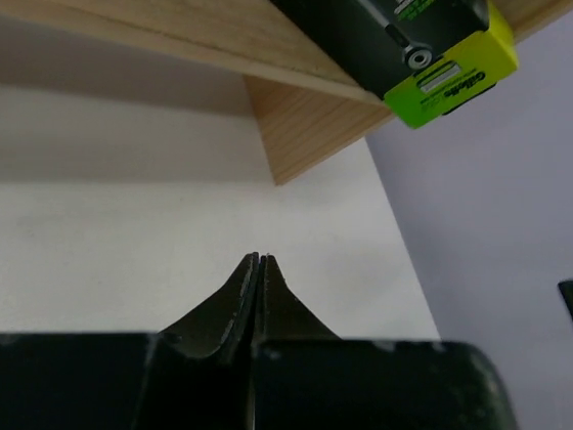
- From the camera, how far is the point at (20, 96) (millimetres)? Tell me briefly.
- The point at (20, 96) sits 365 mm from the camera.
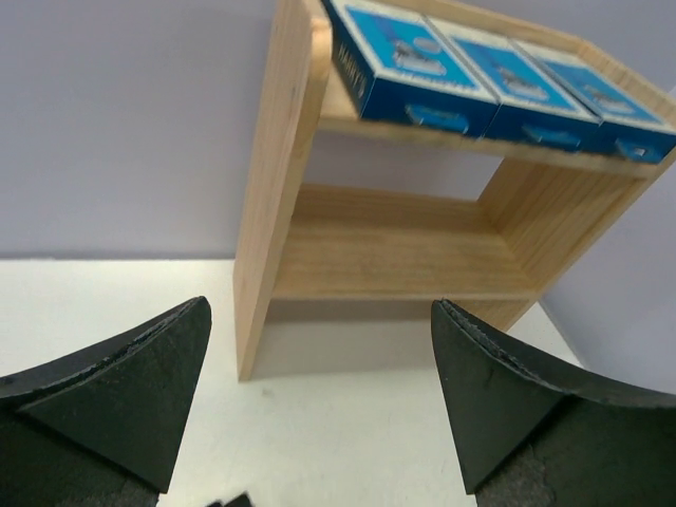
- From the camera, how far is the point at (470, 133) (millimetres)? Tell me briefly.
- The point at (470, 133) sits 340 mm from the camera.
